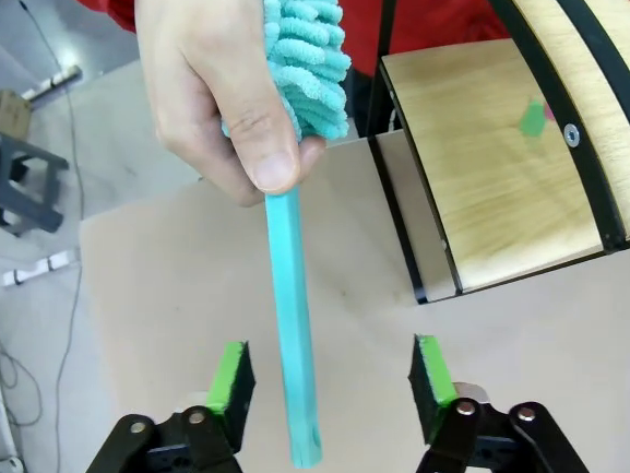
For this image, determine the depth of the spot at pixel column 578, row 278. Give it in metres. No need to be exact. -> roughly 0.41 metres
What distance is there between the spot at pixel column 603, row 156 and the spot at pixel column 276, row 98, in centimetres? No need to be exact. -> roughly 11 centimetres
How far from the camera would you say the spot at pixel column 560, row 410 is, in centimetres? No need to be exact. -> roughly 38 centimetres
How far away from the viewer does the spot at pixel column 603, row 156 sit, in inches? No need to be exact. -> roughly 4 inches
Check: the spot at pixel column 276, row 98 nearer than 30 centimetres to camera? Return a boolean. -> true
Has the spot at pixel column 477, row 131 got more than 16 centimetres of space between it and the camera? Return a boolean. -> true
